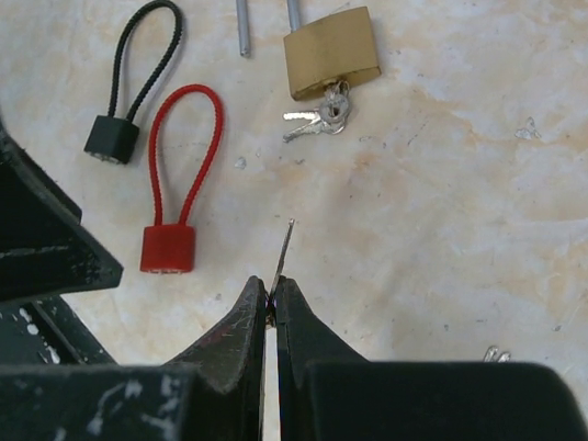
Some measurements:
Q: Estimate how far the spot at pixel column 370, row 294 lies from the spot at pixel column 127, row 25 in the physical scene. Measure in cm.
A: 29.3 cm
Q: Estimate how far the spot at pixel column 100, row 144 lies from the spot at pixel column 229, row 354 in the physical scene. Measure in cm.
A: 28.1 cm
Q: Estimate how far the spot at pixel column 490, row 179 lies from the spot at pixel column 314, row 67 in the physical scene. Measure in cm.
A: 12.3 cm
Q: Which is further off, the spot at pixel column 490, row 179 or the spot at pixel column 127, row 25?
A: the spot at pixel column 127, row 25
